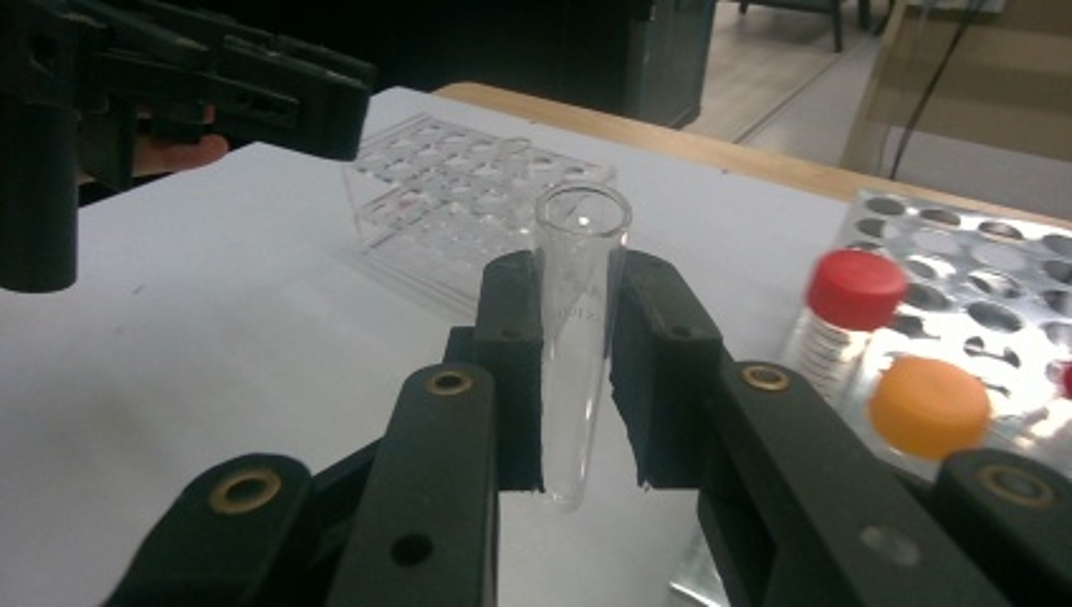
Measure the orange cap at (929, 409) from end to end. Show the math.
True span ≈ 2.1 cm
Opposite edges: (915, 455), (946, 361)
Apparent span = √((946 − 915)² + (455 − 361)²) = 99 px
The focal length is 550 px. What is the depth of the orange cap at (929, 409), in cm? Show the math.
Depth = focal length × true span / apparent span = 550 × 2.1 / 99 = 11.7 cm
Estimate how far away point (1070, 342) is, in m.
0.194
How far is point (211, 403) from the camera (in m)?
0.283
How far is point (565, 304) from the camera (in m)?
0.088
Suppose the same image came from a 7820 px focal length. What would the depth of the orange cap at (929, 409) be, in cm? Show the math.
Depth = focal length × true span / apparent span = 7820 × 2.1 / 99 = 165.9 cm
